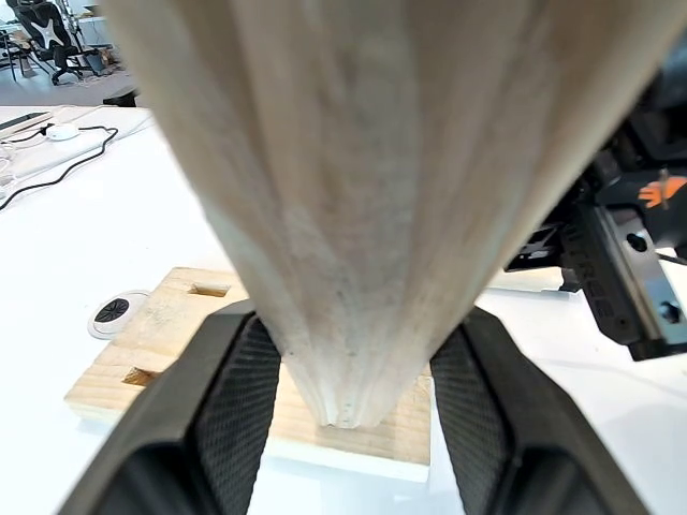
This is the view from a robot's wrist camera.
Distance between the point at (83, 304) and the point at (122, 249) please
I need it in inches. Digits only.

2.7

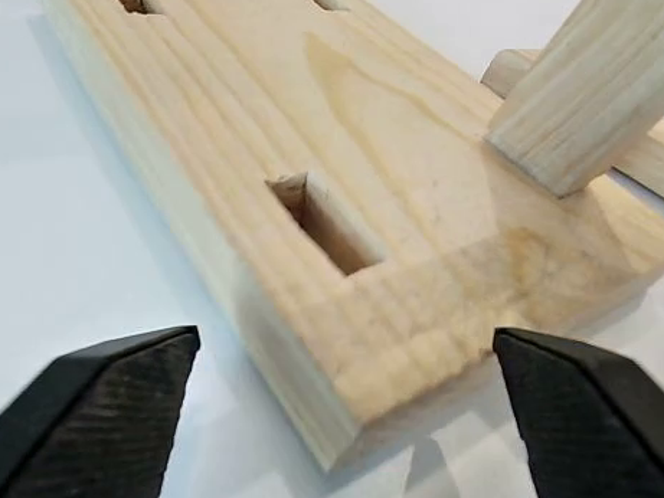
Distance between the point at (179, 112) and the point at (157, 353) please
I need it in inches. Digits only.

3.3

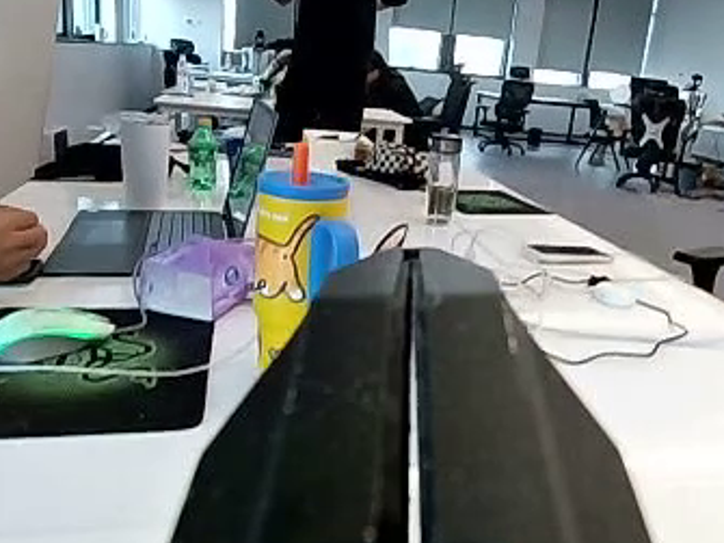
Distance between the point at (316, 178) and the point at (98, 310) please
I need it in inches. Digits only.

13.6

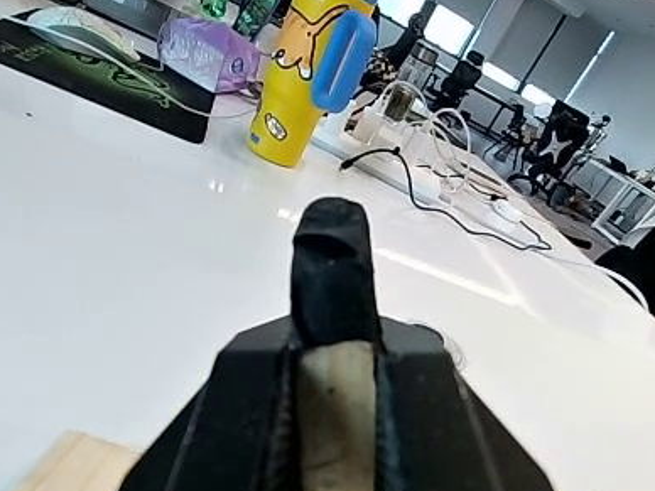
Distance between the point at (159, 122) and the point at (149, 9) please
I need it in inches. Digits only.

23.3

